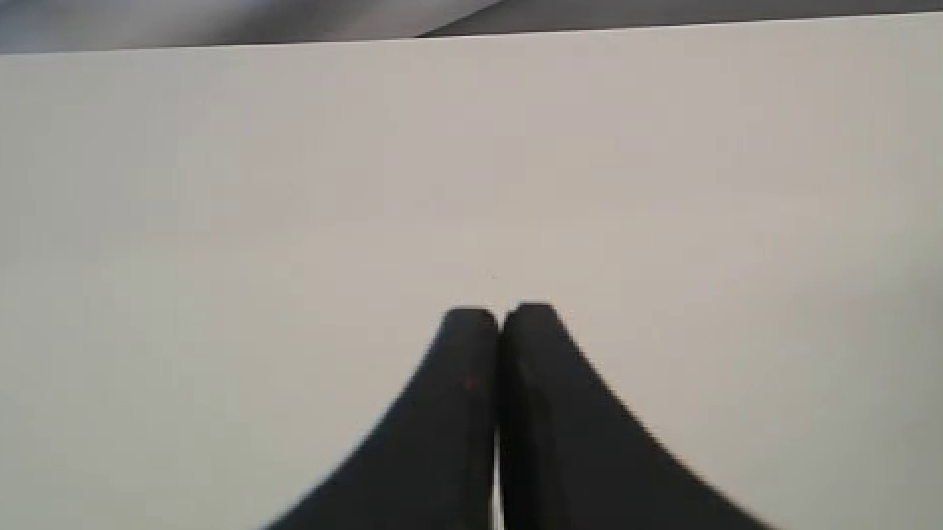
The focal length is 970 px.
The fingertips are 18.9 centimetres off the work surface.
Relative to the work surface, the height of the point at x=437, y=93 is 0.0 centimetres.
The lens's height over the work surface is 27.8 centimetres.
